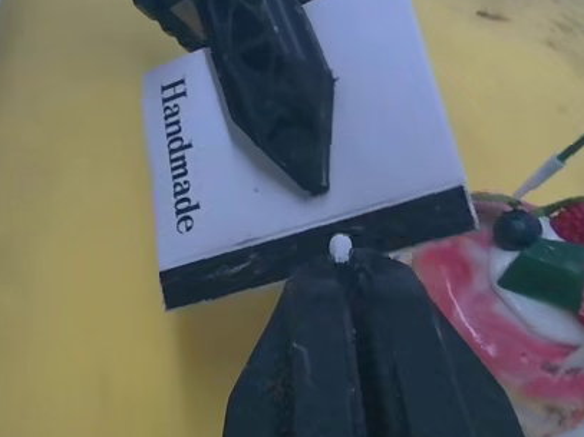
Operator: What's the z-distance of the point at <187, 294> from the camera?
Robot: That's 15.4 cm.
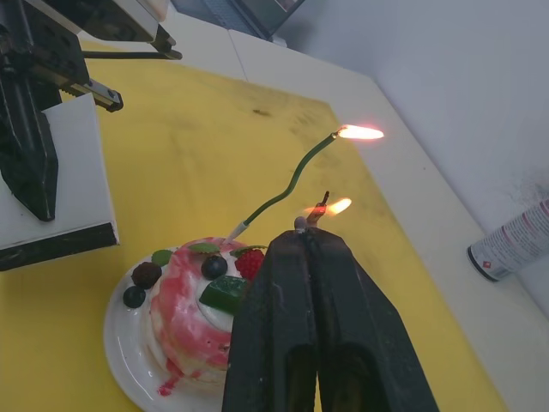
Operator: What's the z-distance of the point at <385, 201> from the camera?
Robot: That's 49.2 cm.
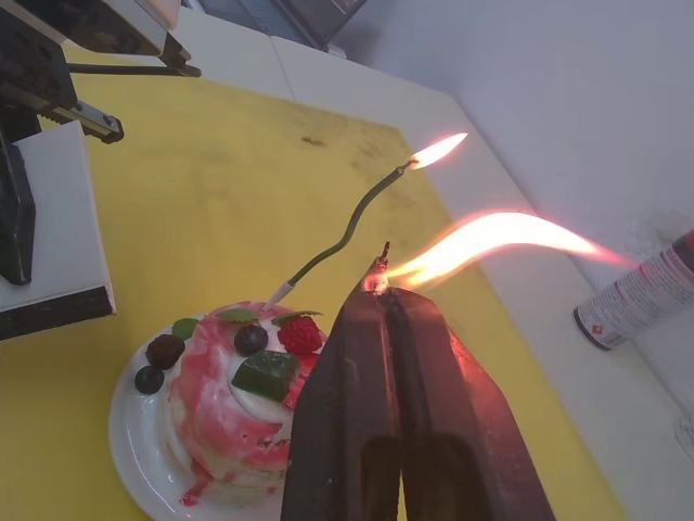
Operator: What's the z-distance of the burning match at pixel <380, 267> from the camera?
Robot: That's 11.8 cm.
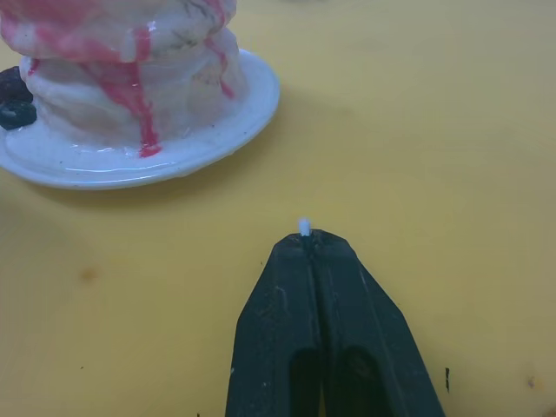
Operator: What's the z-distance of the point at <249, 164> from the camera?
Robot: That's 14.7 cm.
